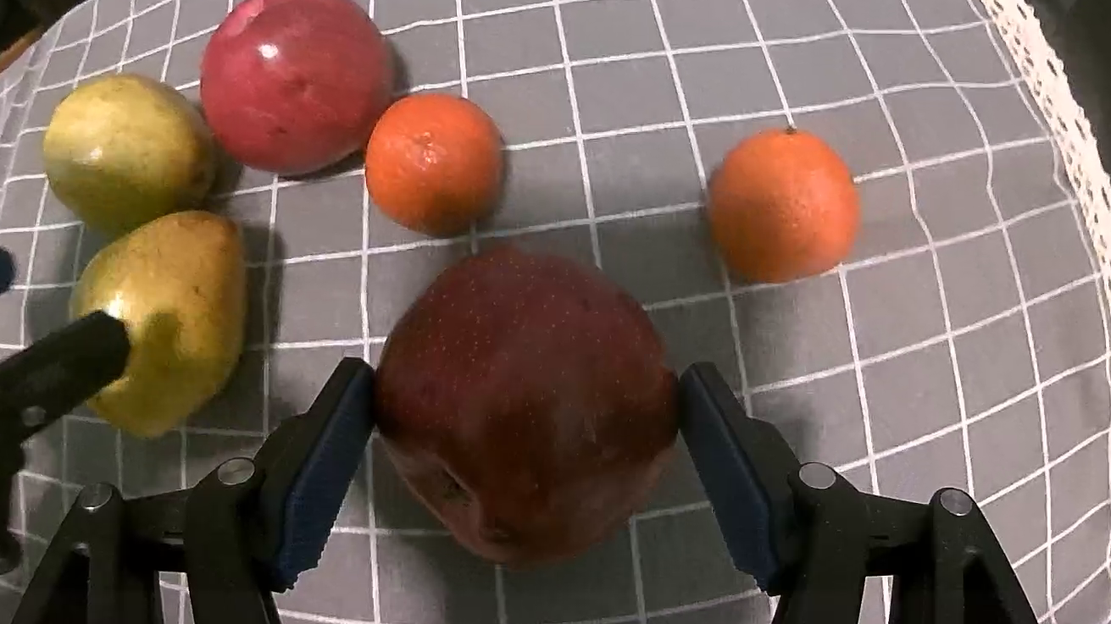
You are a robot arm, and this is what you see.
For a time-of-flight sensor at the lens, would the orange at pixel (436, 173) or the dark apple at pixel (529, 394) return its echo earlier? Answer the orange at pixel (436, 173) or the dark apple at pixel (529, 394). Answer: the dark apple
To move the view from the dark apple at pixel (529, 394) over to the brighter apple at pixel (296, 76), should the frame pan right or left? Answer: left
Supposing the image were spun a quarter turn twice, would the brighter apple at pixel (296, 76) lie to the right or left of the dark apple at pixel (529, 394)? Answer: right
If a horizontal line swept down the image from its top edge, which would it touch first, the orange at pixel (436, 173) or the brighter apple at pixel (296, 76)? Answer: the brighter apple
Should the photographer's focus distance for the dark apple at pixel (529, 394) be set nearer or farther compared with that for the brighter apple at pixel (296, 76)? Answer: nearer
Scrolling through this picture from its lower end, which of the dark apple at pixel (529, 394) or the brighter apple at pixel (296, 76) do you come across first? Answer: the dark apple
